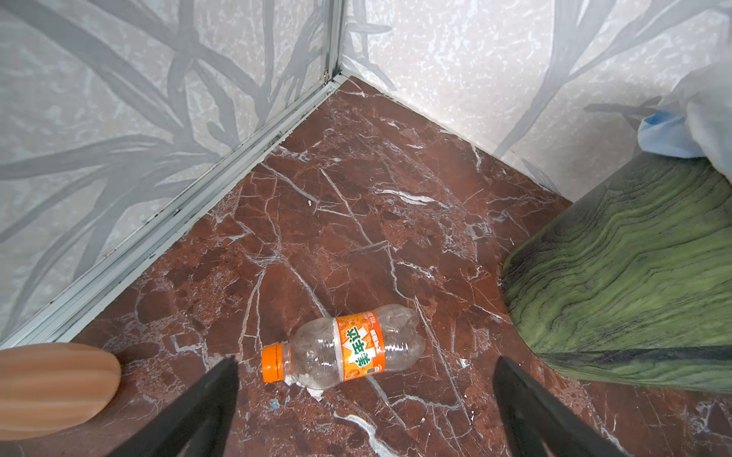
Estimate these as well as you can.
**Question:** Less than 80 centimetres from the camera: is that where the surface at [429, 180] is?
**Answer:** yes

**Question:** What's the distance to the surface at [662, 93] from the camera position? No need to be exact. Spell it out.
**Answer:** thirty-six centimetres

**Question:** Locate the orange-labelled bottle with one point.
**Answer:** [340, 347]

